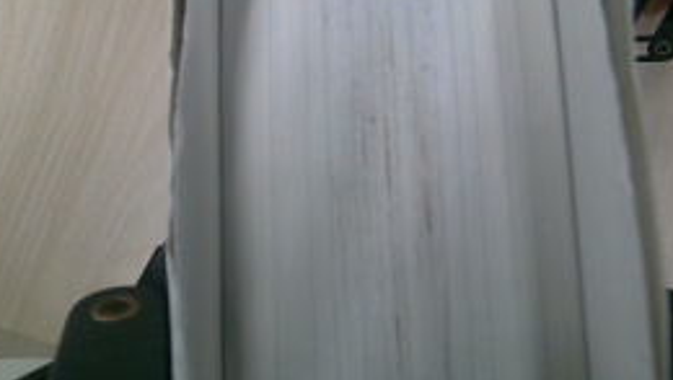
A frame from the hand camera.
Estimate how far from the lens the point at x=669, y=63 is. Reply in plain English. 27.5 centimeters from the camera.
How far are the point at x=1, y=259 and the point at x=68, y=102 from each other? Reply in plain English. I'd say 8.3 centimeters.
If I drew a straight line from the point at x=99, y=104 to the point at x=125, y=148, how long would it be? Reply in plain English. About 2.7 centimeters, straight-line.
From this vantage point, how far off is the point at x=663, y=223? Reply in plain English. About 26.3 centimeters.
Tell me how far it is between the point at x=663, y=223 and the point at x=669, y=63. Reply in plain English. Somewhere around 7.7 centimeters.
